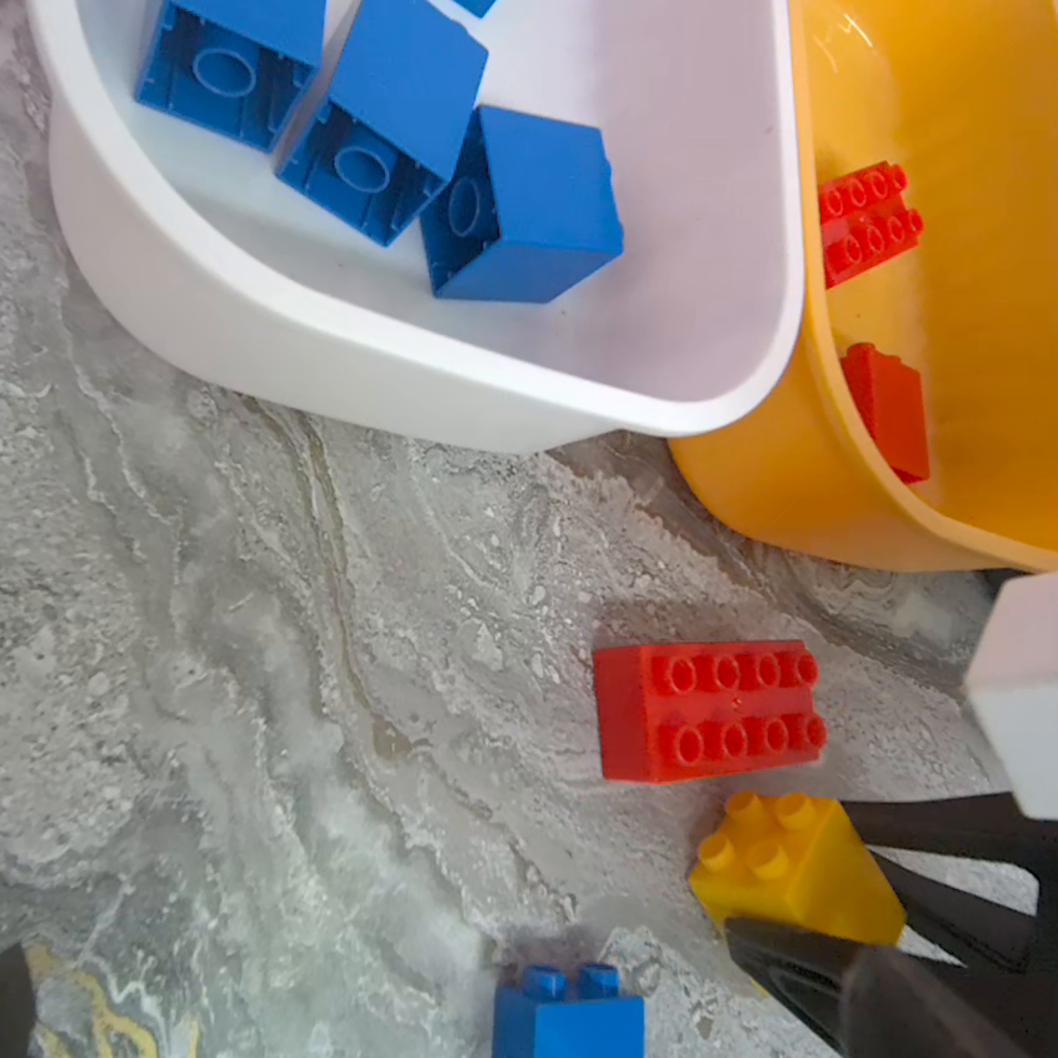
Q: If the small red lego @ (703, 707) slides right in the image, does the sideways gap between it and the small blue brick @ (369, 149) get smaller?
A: no
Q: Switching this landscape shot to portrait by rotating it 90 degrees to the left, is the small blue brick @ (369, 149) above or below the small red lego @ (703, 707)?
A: below
